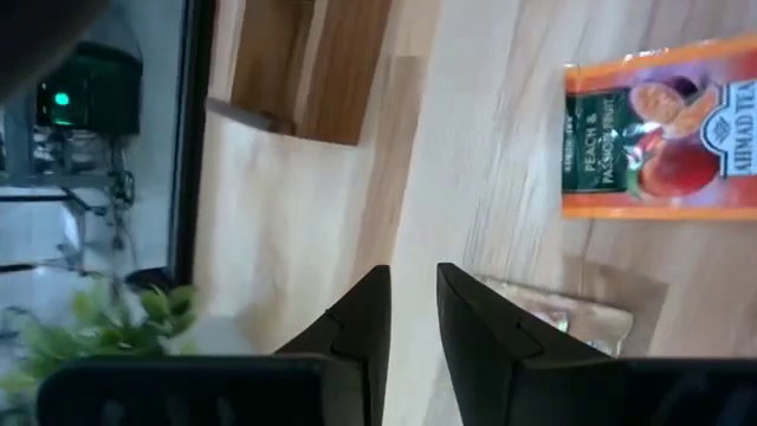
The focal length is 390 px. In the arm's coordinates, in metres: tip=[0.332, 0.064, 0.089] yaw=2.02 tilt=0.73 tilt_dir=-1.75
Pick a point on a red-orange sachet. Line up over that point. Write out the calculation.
Red-orange sachet: pixel (657, 130)
Spot straight below the gripper: (517, 264)
Error right in the image ≈ 0.057 m
Error up in the image ≈ 0.054 m
Image right, in the arm's axes = (cos(yaw), sin(yaw)) = (cos(2.02), sin(2.02)) = (-0.434, 0.901)
Image up, in the arm's axes = (-sin(yaw), cos(yaw)) = (-0.901, -0.434)
Move = error right × image right + error up × image up = 0.057 × (-0.434, 0.901) + 0.054 × (-0.901, -0.434) = (-0.073, 0.028) m
New position = tip + move = (0.332, 0.064) + (-0.073, 0.028) = (0.259, 0.092) m
Distance to move = √((-0.073)² + 0.028²) = 0.078 m
Lined up to begin with (within 0.02 m)? 0.078 ≥ 0.02, so no
